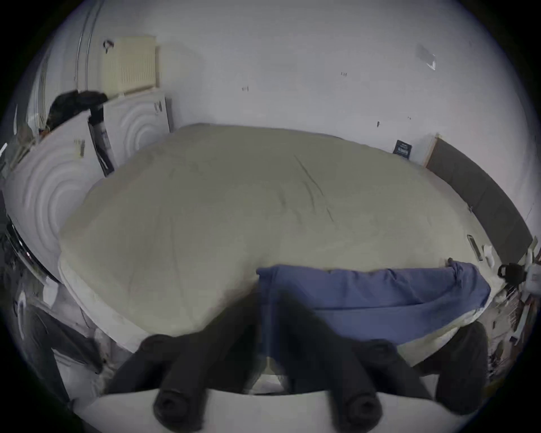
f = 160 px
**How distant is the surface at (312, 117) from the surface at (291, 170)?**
0.743 m

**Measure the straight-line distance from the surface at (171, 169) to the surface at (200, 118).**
0.836 m

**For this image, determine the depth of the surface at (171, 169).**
0.466 m

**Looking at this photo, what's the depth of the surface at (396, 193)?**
0.472 m

